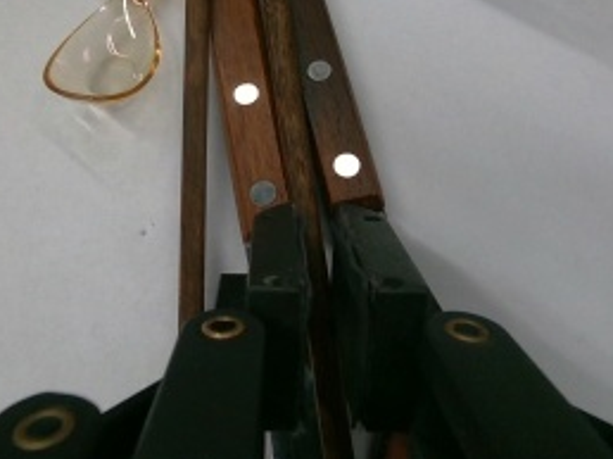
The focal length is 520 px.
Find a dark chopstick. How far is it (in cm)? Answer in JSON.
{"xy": [281, 17], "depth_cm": 12.0}
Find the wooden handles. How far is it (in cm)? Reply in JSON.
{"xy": [241, 53], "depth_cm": 11.6}
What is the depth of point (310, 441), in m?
0.081
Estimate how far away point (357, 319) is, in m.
0.074
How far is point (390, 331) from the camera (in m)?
0.070
